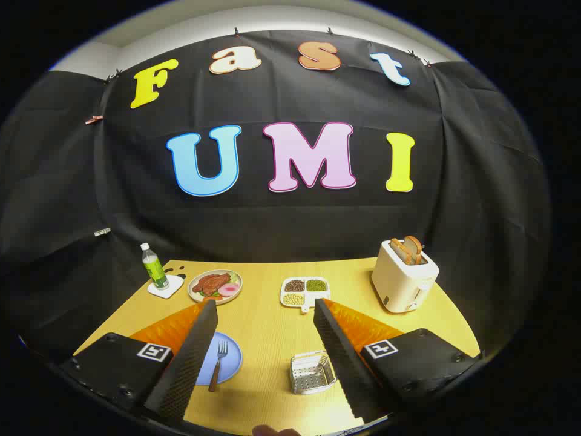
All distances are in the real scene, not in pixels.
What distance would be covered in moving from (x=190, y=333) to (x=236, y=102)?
83.0cm

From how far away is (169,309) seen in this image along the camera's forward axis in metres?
0.500

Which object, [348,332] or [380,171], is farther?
[380,171]

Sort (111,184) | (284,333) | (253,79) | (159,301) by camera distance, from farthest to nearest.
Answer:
(111,184)
(253,79)
(159,301)
(284,333)

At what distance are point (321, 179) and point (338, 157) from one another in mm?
120

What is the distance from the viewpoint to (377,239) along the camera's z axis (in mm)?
829

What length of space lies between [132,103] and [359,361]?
1225 millimetres

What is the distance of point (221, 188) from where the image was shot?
2.445 ft

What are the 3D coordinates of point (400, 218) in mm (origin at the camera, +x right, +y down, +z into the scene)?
(499, -1, 801)

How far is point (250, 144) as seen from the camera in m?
0.696

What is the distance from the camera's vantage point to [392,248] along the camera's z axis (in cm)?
51.6

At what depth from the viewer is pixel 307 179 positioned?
745mm

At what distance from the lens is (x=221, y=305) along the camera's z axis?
1.816 feet

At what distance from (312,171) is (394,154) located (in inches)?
14.55

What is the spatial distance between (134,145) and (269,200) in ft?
2.378

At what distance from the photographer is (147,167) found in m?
0.700

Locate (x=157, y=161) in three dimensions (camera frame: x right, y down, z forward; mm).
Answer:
(-570, -296, 695)

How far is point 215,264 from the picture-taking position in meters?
0.837

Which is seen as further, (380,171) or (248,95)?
(380,171)

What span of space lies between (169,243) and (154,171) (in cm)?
39.8

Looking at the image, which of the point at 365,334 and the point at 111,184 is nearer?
the point at 365,334

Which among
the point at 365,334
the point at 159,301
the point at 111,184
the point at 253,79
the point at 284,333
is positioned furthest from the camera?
the point at 111,184

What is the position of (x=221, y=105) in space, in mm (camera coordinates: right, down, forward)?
(-258, -522, 638)
